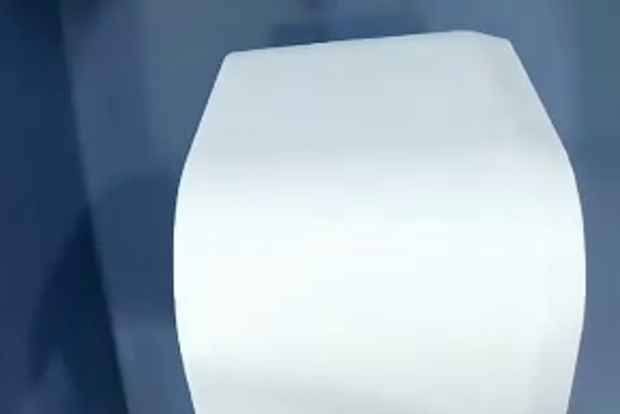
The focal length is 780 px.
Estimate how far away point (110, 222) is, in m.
0.19
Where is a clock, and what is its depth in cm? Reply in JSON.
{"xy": [376, 290], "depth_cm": 8.3}
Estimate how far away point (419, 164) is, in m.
0.09
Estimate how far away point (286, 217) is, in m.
0.08
